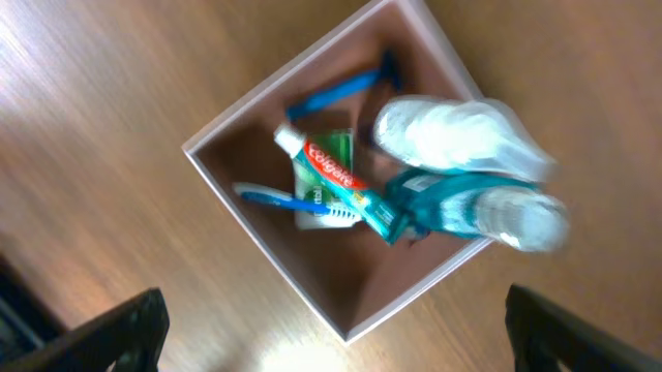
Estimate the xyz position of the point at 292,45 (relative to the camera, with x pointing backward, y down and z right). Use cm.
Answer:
(-32.0, -13.3, -3.4)

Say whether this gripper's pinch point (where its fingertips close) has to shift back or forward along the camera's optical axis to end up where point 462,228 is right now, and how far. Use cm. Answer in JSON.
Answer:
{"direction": "forward", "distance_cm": 11.2}

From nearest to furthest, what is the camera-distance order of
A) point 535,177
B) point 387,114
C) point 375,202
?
point 535,177 → point 387,114 → point 375,202

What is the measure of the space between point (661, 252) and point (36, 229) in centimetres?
65.5

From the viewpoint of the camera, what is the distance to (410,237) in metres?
0.331

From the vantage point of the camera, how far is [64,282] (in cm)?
33.4

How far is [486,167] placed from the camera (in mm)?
178

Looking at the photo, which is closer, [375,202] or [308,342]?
[375,202]

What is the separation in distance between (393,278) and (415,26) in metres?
0.209

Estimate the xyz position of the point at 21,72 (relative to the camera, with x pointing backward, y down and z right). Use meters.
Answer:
(-0.308, -0.104, -0.284)

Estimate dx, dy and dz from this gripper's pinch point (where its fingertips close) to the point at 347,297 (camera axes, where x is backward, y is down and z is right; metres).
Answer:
(-0.237, 0.076, 0.019)

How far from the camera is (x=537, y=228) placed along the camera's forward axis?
16.6cm

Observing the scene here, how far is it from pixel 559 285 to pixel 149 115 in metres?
0.462

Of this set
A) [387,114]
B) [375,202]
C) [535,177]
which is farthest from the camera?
[375,202]

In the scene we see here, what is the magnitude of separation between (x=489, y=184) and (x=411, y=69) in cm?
14.8

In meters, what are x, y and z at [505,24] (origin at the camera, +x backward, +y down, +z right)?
(-0.329, -0.159, 0.175)

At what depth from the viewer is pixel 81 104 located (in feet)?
1.033

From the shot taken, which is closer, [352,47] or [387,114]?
[387,114]

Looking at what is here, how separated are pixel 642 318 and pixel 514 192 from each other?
35.3 centimetres

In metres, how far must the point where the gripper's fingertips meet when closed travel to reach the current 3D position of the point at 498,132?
0.127

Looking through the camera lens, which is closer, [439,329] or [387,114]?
[387,114]

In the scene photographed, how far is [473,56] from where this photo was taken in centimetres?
33.1

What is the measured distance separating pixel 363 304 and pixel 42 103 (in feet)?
1.153

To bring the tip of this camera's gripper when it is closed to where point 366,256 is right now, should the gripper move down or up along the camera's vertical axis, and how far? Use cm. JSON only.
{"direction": "down", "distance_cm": 3.9}

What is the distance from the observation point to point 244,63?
31.9 centimetres

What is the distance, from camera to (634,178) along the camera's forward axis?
1.164 ft

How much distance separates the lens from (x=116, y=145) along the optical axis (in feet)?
1.053
